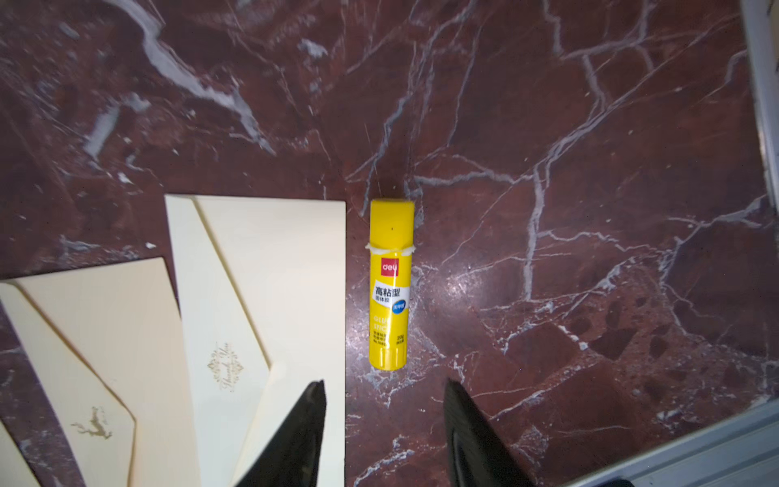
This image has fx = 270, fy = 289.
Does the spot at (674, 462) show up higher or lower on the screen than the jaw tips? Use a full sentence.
The spot at (674, 462) is lower in the picture.
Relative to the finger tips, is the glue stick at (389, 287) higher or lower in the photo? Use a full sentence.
In the photo, the glue stick at (389, 287) appears higher than the finger tips.
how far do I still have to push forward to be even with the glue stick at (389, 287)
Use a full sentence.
The remaining forward travel before the fingers are even with the glue stick at (389, 287) is 0.069 m.
